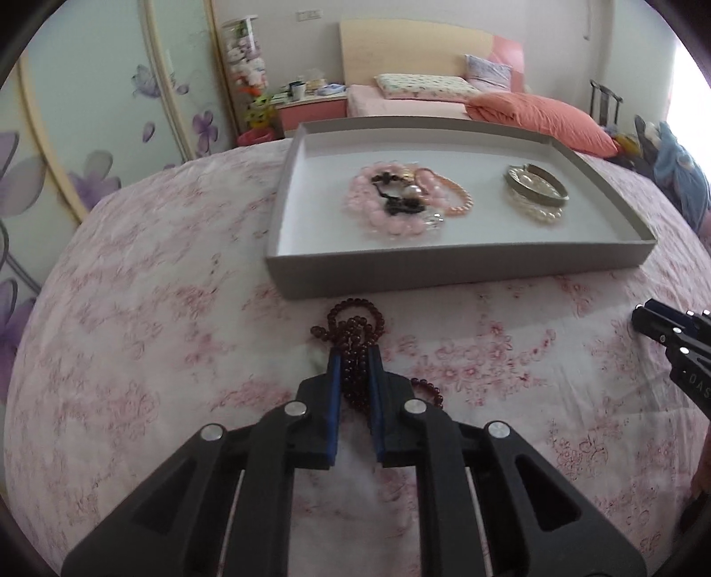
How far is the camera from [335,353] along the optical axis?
11.2cm

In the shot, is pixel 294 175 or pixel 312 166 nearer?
pixel 294 175

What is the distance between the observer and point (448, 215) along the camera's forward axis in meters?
0.190

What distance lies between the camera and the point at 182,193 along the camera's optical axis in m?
0.250

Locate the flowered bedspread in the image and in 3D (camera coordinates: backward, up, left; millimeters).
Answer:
(147, 320), at (-149, -21, 144)

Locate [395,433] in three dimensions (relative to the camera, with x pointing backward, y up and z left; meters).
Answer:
(-0.068, -0.040, -0.011)

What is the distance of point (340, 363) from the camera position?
0.110m

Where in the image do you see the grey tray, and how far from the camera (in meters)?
[458,275], 0.144 meters

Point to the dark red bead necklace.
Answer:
(356, 331)

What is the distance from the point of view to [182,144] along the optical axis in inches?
42.13

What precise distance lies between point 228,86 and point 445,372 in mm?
2260

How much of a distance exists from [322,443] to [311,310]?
0.301 ft

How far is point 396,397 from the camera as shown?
0.269 feet

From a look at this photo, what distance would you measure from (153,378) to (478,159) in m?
0.342

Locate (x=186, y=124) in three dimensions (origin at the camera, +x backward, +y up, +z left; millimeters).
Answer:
(-1063, 892, 906)

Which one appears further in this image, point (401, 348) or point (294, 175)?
point (294, 175)

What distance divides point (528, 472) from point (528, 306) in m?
0.119

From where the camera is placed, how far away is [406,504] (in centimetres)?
8.7

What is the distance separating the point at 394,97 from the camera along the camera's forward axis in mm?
1337

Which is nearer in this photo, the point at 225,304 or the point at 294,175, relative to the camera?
the point at 225,304
